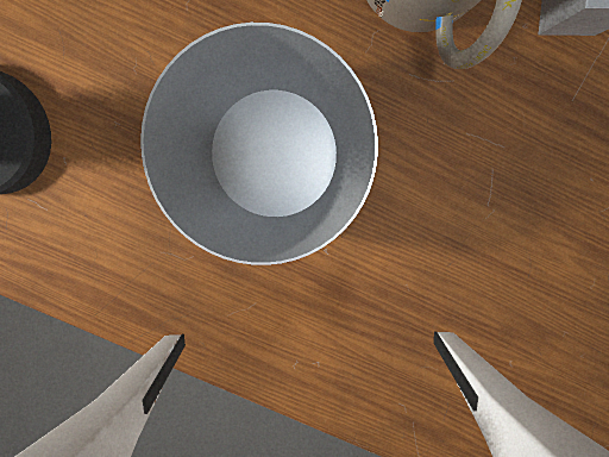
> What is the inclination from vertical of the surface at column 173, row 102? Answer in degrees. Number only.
3
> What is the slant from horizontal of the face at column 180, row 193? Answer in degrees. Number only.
86
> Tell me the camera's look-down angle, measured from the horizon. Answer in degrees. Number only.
80
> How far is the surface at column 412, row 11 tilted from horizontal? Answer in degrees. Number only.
88
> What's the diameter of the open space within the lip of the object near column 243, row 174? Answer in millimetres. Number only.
115
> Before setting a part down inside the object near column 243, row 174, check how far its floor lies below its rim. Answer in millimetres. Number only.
83
